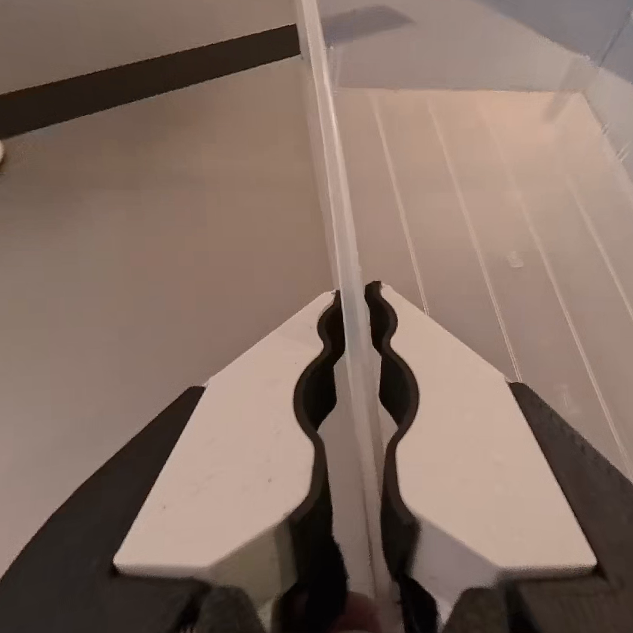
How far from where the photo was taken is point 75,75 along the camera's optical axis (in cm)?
38.4

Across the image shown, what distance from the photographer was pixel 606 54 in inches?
11.32

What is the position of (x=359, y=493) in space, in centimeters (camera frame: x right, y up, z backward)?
(2.0, -7.9, -20.9)

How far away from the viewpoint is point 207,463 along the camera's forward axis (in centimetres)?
7.8

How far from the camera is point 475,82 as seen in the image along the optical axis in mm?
299

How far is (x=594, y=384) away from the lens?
20.6 cm

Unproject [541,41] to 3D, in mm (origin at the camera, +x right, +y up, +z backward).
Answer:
(134, 161, -282)

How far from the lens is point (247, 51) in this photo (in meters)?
0.434

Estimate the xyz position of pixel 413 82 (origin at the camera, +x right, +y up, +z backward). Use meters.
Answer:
(0.061, 0.141, -0.298)

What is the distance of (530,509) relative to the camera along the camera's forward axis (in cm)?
6.7

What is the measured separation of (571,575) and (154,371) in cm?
21.2

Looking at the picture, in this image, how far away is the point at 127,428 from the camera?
8.67 inches

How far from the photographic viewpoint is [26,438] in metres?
0.214
